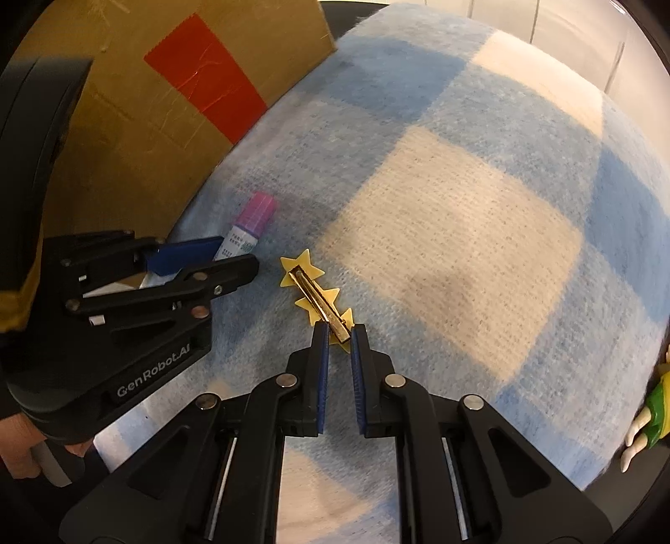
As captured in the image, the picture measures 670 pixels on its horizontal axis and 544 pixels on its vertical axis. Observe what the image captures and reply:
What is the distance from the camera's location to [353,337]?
109 mm

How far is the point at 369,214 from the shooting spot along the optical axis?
14.0cm

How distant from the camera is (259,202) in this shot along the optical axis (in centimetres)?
15.4

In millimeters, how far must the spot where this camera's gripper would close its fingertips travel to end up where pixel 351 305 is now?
17

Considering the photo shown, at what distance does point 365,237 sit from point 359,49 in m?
0.187

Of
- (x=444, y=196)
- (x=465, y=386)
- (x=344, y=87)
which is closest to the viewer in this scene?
(x=465, y=386)

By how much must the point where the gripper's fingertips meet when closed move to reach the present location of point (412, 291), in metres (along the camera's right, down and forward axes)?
(0.037, -0.023, -0.004)

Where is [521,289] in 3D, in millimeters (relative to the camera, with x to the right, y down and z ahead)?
(97, 13, 109)

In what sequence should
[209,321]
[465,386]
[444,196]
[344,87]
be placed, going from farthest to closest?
1. [344,87]
2. [444,196]
3. [465,386]
4. [209,321]

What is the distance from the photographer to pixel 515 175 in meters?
0.120

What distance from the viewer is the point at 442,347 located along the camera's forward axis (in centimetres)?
11.6

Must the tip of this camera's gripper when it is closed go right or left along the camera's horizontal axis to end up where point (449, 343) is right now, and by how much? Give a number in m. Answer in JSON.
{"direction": "right", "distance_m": 0.055}

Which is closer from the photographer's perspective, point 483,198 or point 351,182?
point 483,198

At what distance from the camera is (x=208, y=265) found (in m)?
0.121

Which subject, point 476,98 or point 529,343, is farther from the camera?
point 476,98

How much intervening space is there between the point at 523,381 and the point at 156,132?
258mm

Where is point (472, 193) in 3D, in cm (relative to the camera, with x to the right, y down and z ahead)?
(7.6, -4.0, 12.6)

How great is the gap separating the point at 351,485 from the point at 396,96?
0.256 meters

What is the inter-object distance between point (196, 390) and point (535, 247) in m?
0.234

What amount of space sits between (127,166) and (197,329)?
4.84 inches

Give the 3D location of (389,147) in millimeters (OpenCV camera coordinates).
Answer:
(33, -72, 145)

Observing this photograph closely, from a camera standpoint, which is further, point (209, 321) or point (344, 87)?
point (344, 87)

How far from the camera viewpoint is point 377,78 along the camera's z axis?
0.160 metres

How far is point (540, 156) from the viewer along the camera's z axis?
0.381ft

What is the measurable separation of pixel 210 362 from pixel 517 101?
28.9 cm

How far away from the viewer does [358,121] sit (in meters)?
0.156

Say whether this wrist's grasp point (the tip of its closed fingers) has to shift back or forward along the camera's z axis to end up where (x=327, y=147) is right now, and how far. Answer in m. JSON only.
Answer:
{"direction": "forward", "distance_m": 0.028}
